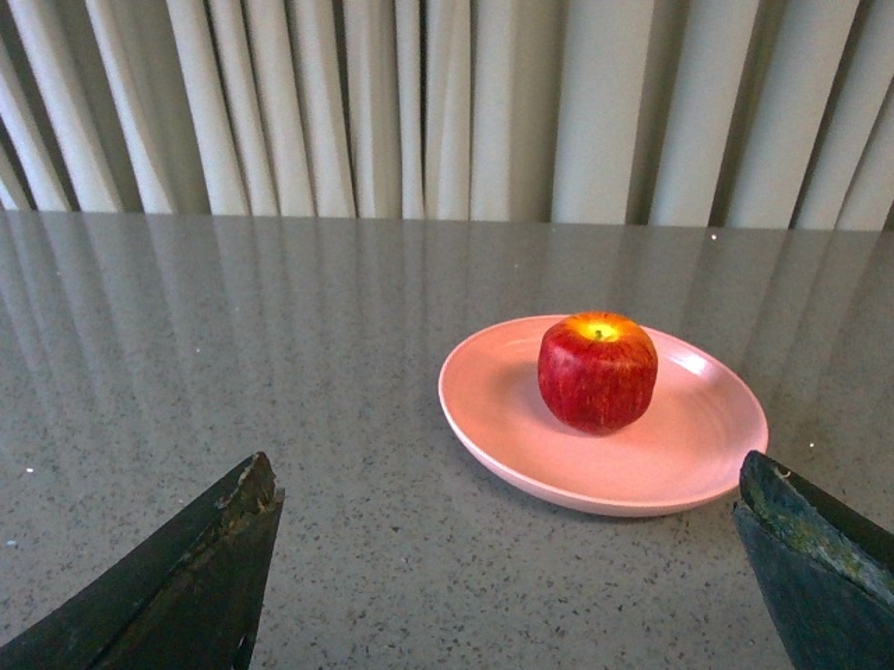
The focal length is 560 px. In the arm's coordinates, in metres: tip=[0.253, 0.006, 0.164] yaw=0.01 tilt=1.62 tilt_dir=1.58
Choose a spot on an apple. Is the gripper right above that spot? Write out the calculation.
Apple: pixel (597, 369)
Spot straight below the gripper: below the picture
Error right in the picture: about 0.078 m
Error up in the picture: about 0.188 m
Picture right, in the arm's axes = (cos(yaw), sin(yaw)) = (cos(0.01), sin(0.01)) = (1.000, 0.010)
Picture up, in the arm's axes = (-sin(yaw), cos(yaw)) = (-0.010, 1.000)
Move = error right * picture right + error up * picture up = 0.078 * (1.000, 0.010) + 0.188 * (-0.010, 1.000) = (0.076, 0.189) m
Target = tip + move = (0.253, 0.006) + (0.076, 0.189) = (0.329, 0.195) m
Length of the move = sqrt(0.076^2 + 0.189^2) = 0.204 m
Lined up (within 0.02 m)? 0.204 >= 0.02, so no
